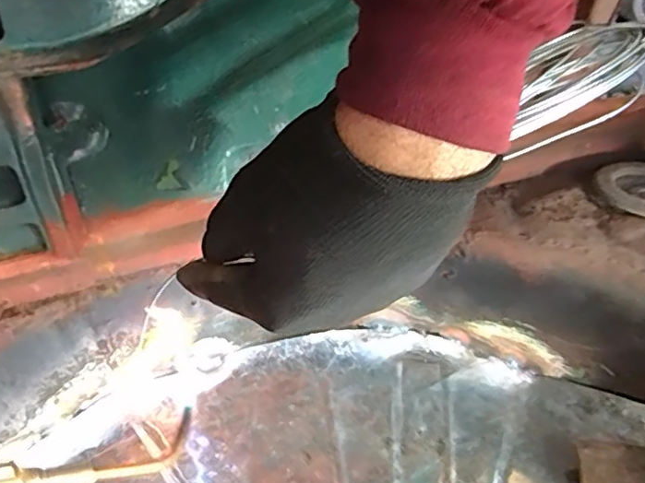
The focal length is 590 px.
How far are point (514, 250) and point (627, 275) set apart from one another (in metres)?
0.079

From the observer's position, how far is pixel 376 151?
198mm

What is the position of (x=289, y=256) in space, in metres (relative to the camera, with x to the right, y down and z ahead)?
(-0.013, 0.006, 0.228)

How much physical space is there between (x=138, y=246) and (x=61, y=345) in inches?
3.28

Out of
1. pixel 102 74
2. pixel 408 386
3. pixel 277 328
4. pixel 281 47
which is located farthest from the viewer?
pixel 408 386

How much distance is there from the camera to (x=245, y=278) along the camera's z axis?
0.261 meters

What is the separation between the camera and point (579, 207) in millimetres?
474

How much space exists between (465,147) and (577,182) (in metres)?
0.346

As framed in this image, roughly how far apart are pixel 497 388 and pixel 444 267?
4.37 inches

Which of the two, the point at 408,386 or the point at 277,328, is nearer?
the point at 277,328

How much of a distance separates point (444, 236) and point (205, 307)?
27.6cm

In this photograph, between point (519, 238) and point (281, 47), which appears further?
point (519, 238)

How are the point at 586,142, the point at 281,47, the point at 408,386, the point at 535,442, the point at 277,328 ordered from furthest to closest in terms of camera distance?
the point at 586,142 > the point at 408,386 > the point at 535,442 > the point at 281,47 > the point at 277,328

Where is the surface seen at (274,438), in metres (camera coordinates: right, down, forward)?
(-0.036, 0.150, 0.448)

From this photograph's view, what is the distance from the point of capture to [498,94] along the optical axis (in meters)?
0.202

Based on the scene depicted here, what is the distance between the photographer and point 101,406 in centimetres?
45.0

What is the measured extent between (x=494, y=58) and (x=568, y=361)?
0.337 meters

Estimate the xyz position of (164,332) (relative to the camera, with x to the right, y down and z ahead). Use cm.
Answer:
(-12.1, 7.0, 46.1)

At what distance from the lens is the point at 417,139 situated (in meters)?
0.196

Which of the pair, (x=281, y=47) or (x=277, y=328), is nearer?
(x=277, y=328)

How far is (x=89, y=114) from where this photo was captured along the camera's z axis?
0.327 metres

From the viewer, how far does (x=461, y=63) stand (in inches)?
7.57

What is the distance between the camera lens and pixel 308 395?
1.560 feet
